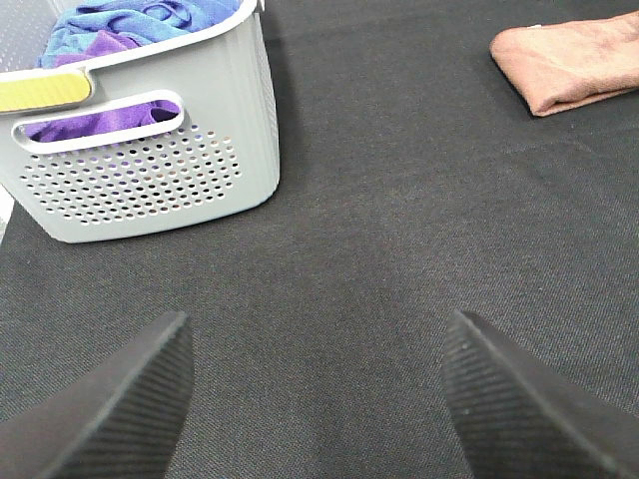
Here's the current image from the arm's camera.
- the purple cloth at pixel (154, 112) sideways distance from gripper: 12.2 centimetres to the left
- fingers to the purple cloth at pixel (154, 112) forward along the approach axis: 28.6 centimetres
